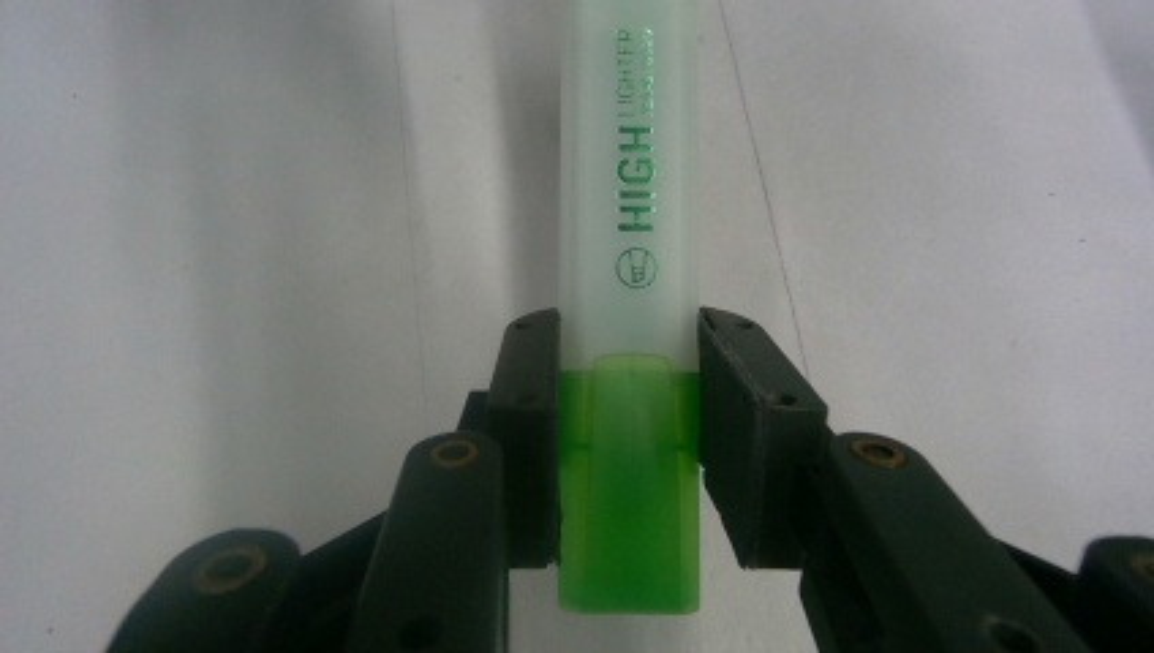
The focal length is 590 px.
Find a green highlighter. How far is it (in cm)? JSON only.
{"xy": [630, 61], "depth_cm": 8.8}
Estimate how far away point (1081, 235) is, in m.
0.153
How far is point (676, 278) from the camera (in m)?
0.085
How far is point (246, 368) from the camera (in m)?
0.140
